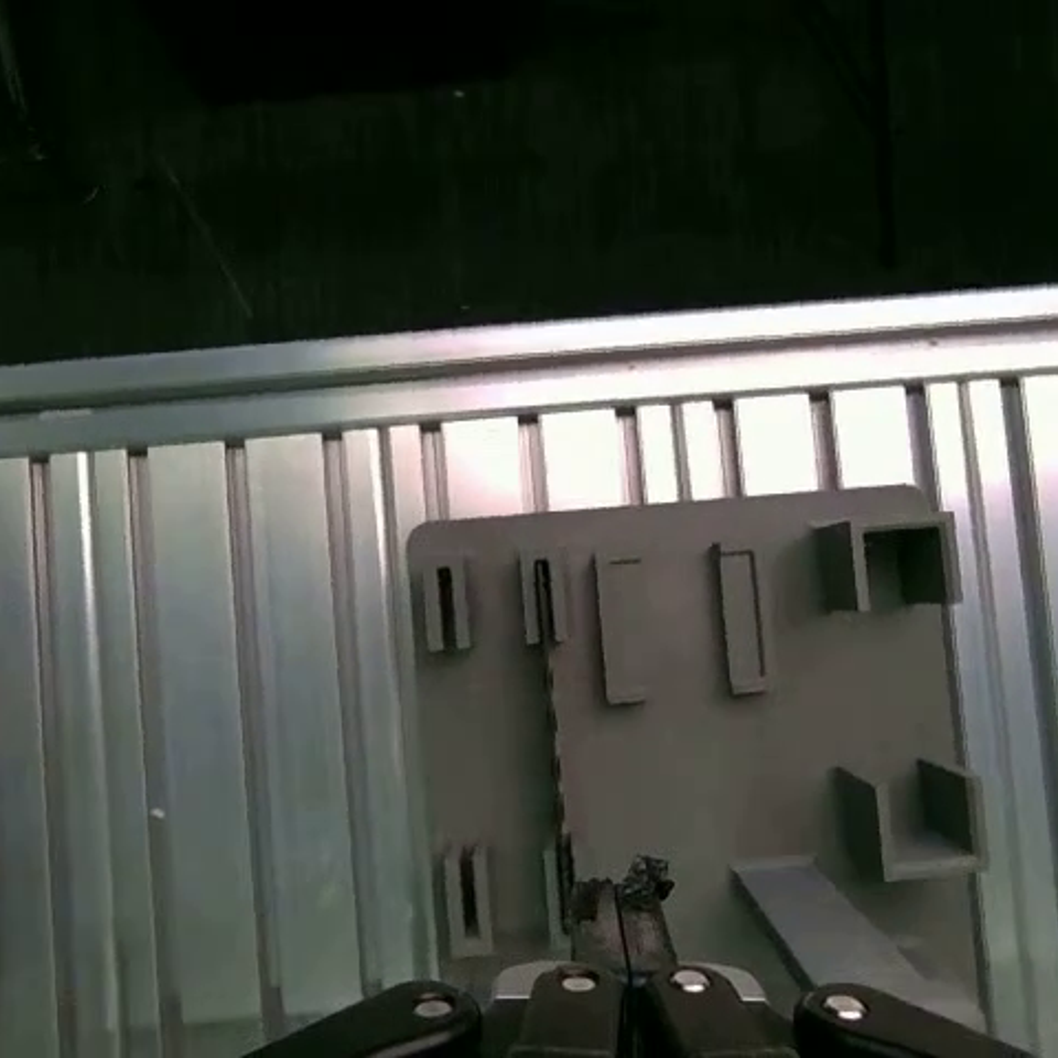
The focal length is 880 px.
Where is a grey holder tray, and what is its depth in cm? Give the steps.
Pixel: (693, 684)
Edge pixels: (429, 795), (957, 753)
Span in the image = √((957 - 429)² + (795 - 753)²) = 530 px
True span ≈ 20.7 cm
Depth = focal length × true span / span in the image = 880 × 20.7 / 530 = 34.4 cm
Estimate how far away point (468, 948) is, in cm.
31.2
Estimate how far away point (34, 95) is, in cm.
117.0
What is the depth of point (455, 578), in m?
0.321
